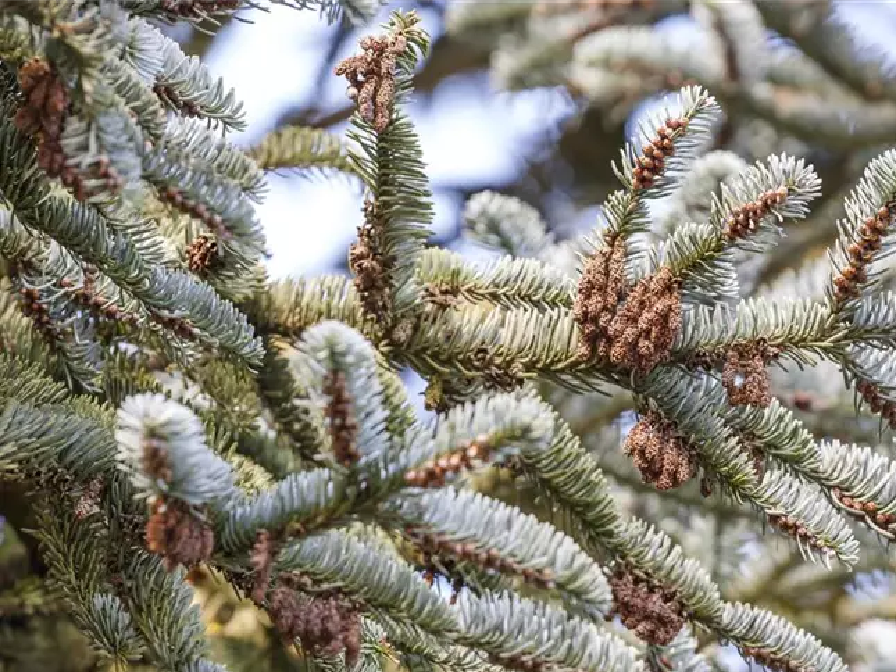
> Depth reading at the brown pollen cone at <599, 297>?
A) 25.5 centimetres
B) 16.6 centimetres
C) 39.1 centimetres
C
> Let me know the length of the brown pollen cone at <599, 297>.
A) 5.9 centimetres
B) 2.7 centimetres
B
